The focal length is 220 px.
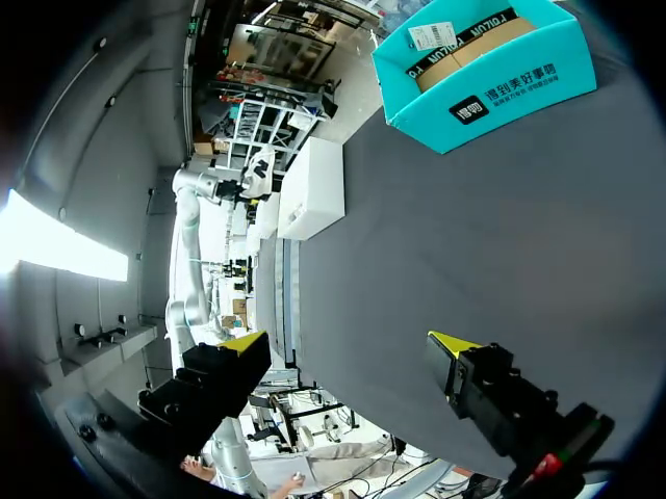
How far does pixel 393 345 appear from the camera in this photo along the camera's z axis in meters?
0.491

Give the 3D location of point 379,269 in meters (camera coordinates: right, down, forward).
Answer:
(0.079, 0.036, 0.562)

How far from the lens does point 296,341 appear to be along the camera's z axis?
1.136m

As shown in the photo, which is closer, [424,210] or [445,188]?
[445,188]

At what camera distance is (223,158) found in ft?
14.021

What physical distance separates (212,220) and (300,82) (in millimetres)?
3392

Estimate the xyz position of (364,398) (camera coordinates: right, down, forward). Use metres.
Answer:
(0.049, 0.436, 0.562)

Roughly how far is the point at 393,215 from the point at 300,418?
4.483 m

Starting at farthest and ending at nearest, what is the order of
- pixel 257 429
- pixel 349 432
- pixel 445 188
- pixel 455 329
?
pixel 257 429, pixel 349 432, pixel 445 188, pixel 455 329

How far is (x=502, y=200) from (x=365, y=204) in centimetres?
40.6

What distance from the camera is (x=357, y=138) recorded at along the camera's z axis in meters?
0.697

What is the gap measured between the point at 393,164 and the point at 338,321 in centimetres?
53.0

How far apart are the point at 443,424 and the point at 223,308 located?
465.0cm

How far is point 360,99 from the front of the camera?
87.49 inches

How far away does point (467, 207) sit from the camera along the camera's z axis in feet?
1.155

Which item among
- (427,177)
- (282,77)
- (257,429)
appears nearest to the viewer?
(427,177)

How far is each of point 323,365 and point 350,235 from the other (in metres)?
0.543

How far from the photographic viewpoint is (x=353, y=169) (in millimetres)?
706

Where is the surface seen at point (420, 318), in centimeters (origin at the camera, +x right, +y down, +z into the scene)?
(15.2, 13.3, 43.1)

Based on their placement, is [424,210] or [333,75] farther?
[333,75]

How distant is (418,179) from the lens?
459 mm

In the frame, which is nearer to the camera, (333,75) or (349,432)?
(349,432)

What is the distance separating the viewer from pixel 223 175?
4297 millimetres
